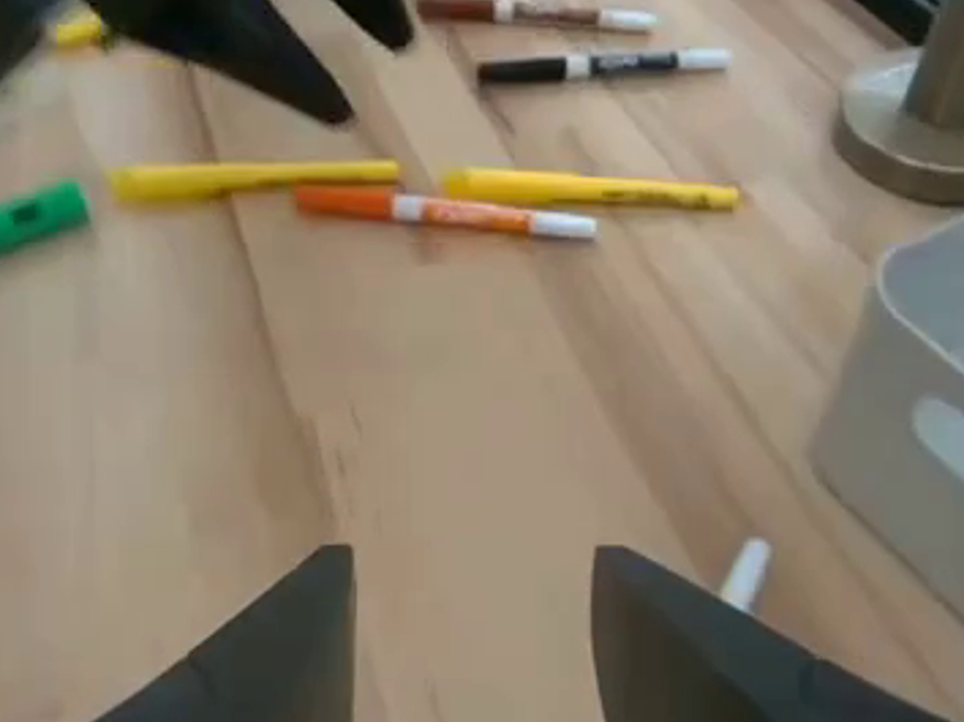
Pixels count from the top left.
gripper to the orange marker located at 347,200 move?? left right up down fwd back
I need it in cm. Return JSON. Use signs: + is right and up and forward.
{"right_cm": -3.5, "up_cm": 1.4, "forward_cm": 31.4}
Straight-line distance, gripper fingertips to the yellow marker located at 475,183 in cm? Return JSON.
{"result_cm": 32.3}
